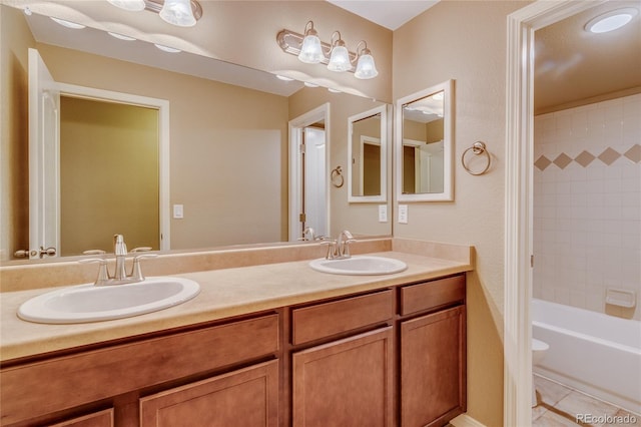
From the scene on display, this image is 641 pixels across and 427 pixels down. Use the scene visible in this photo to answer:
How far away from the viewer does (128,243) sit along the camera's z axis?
133cm

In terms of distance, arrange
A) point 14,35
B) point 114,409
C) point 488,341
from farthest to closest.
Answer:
point 488,341, point 14,35, point 114,409

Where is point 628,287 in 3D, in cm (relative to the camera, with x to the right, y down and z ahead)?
(252, 60, 251)

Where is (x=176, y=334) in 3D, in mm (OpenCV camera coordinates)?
(-408, 343, 870)

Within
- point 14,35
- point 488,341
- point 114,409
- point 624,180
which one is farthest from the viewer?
point 624,180

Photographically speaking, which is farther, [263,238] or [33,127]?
[263,238]

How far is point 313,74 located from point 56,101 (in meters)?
1.22

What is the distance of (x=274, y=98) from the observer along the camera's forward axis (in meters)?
1.72

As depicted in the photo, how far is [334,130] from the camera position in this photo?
198 centimetres

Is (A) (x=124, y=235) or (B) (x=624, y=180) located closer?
(A) (x=124, y=235)

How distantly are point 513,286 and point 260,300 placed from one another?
1199 mm

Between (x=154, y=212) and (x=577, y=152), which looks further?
(x=577, y=152)

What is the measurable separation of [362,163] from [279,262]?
903 mm

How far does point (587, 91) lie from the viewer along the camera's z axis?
257cm

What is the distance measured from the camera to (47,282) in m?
1.16

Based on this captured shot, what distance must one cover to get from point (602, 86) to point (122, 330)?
3513mm

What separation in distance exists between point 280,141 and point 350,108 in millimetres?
557

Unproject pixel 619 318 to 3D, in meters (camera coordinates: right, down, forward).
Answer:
(2.46, 0.86, 2.52)

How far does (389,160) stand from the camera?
216 cm

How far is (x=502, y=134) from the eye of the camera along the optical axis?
150cm

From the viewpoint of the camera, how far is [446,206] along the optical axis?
177cm

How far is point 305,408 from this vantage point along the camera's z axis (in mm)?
1111

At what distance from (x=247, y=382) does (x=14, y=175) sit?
44.6 inches
